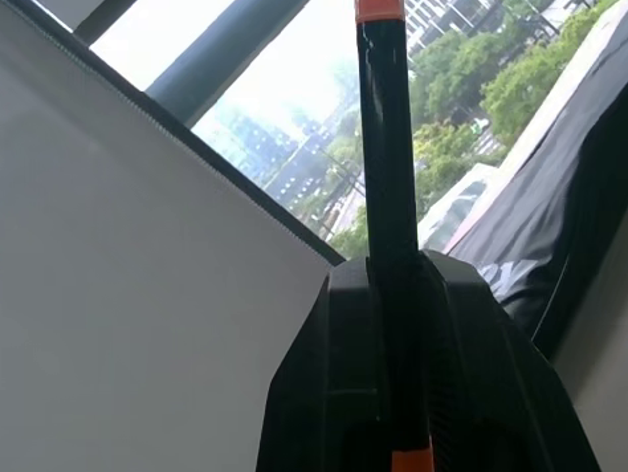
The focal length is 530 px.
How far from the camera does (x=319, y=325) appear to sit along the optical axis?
7.4cm

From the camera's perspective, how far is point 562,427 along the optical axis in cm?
6.0

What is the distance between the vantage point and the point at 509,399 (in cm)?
6.1

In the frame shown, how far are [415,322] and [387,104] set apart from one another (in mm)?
37

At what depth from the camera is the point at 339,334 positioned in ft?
0.231

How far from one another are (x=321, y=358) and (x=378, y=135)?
4.0cm

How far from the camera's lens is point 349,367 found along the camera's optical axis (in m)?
0.065

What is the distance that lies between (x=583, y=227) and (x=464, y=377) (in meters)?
0.279

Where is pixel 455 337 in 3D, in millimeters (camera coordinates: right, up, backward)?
(19, -13, -68)

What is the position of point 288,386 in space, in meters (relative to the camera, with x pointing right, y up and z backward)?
(-0.003, -0.019, -0.067)

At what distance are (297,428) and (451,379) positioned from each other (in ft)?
0.067

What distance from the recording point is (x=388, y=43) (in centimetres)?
8.9

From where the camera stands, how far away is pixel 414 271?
0.085 m

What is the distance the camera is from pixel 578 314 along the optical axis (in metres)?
0.290

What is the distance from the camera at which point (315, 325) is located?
7.5 cm

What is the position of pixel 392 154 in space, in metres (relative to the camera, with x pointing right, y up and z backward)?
(0.013, 0.014, -0.087)

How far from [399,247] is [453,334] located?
21mm
